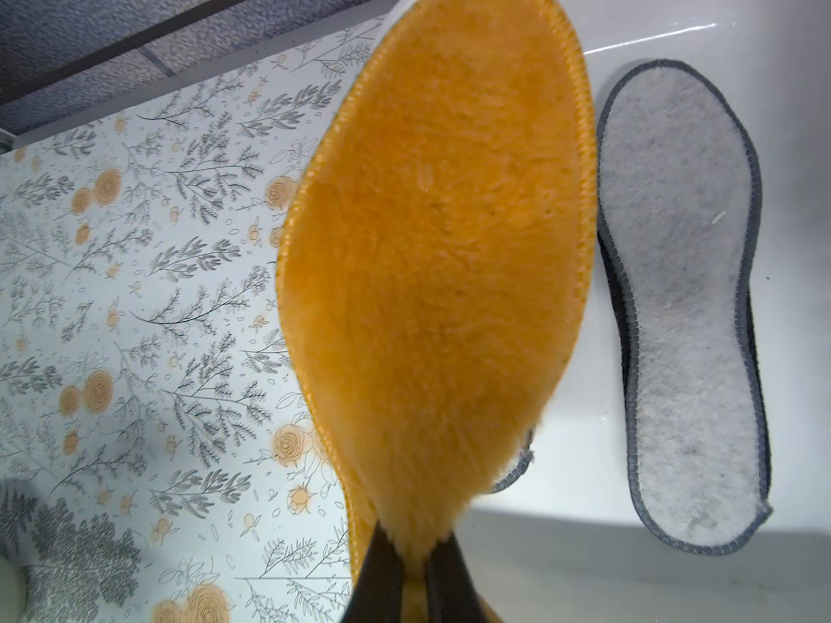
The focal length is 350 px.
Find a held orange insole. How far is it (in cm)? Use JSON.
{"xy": [434, 242], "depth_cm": 8.3}
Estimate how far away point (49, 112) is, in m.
0.45
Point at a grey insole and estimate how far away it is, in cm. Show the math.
Location: (682, 302)
Endpoints: (674, 61), (691, 552)
Size in the image = sqrt((691 - 674)^2 + (552 - 61)^2) = 491 px
True size: about 26.0 cm
Distance = focal length * true size / size in the image = 350 * 26.0 / 491 = 18.5 cm
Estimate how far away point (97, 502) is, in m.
0.32
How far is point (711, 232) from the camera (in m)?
0.20
